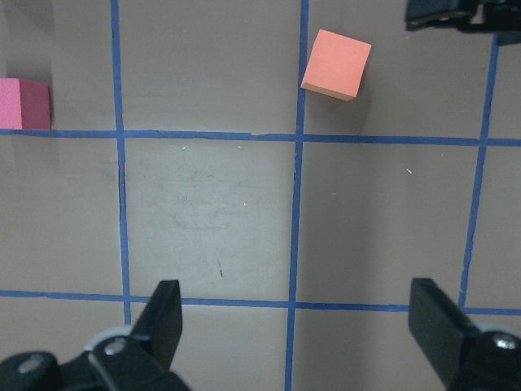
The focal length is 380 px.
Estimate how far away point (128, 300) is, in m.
0.55
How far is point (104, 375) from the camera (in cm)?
8.9
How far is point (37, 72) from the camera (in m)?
0.50
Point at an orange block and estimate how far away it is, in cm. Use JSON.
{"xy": [339, 56], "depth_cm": 42.5}
